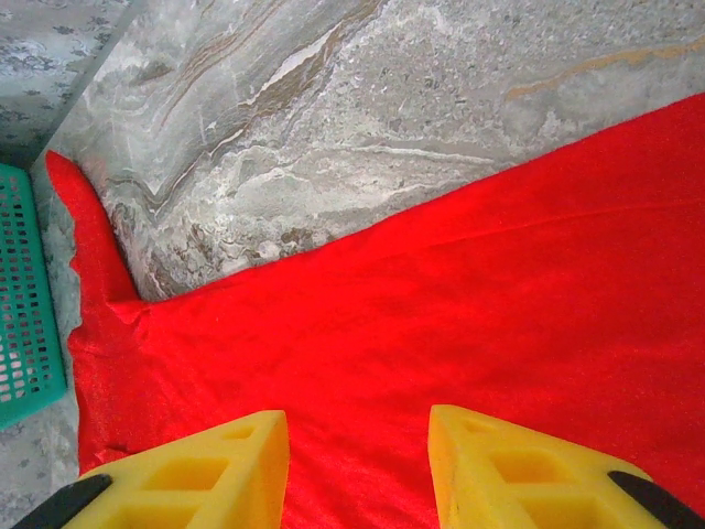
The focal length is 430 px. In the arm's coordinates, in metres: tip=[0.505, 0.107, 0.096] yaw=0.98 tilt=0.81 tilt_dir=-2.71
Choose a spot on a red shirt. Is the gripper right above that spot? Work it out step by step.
Red shirt: pixel (441, 298)
Where the gripper would land: (501, 355)
Gap right in the picture ≈ -0.023 m
Gap up in the picture ≈ 0.018 m
Picture right, in the arm's axes = (cos(yaw), sin(yaw)) = (cos(0.98), sin(0.98)) = (0.557, 0.830)
Picture up, in the arm's axes = (-sin(yaw), cos(yaw)) = (-0.830, 0.557)
Move = gap right · picture right + gap up · picture up = -0.023 · (0.557, 0.830) + 0.018 · (-0.830, 0.557) = (-0.028, -0.009) m
Goal = tip + move = (0.505, 0.107) + (-0.028, -0.009) = (0.477, 0.098) m
Distance to move = √((-0.028)² + (-0.009)²) = 0.029 m
Lined up (within 0.02 m)? 0.029 ≥ 0.02, so no
